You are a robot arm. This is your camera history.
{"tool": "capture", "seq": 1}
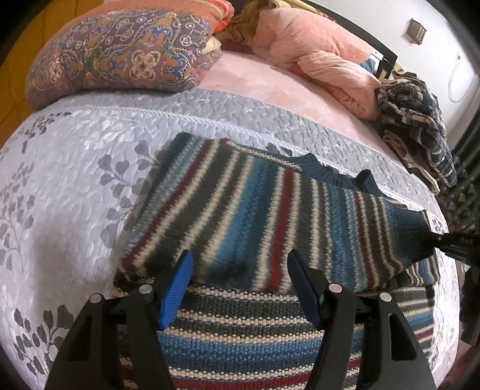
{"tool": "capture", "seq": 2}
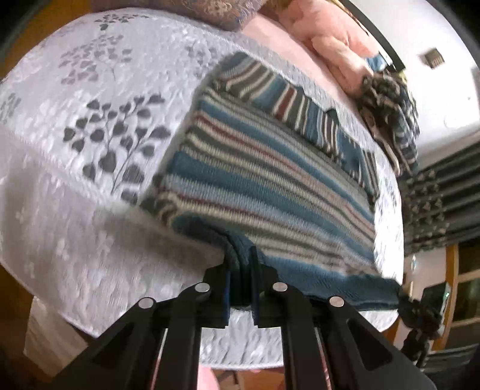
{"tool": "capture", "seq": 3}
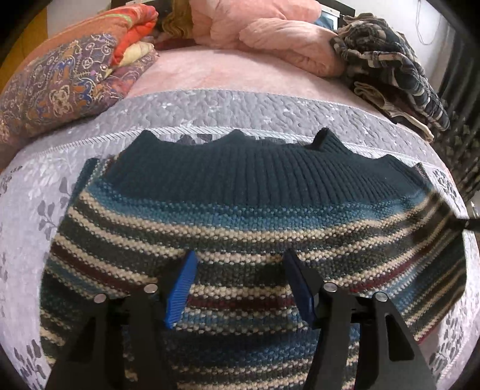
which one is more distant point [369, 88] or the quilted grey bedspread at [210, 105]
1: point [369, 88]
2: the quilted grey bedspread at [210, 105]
1
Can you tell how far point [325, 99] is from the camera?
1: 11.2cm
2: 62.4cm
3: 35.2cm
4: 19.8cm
3
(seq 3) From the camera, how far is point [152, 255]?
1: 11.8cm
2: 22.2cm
1
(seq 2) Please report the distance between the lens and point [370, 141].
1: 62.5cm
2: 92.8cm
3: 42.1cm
1
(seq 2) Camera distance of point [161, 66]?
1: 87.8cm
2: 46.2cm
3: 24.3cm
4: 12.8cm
3
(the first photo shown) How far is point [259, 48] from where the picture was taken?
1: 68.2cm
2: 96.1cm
1
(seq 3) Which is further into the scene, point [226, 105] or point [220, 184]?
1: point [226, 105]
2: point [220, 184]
1
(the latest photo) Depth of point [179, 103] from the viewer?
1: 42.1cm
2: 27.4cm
2
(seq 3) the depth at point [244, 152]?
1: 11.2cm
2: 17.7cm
2
